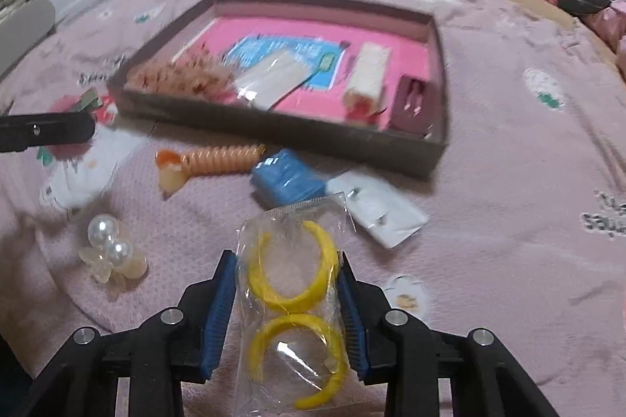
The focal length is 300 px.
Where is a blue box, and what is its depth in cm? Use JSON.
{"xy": [287, 177], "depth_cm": 18.1}
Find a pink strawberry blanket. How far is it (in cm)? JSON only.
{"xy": [507, 168], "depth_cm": 19.1}
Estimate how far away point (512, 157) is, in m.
0.20
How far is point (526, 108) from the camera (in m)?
0.22
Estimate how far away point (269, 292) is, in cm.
10.7
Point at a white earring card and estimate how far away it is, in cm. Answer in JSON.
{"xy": [384, 214], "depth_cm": 17.3}
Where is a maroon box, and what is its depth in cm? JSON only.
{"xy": [414, 104], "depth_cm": 21.5}
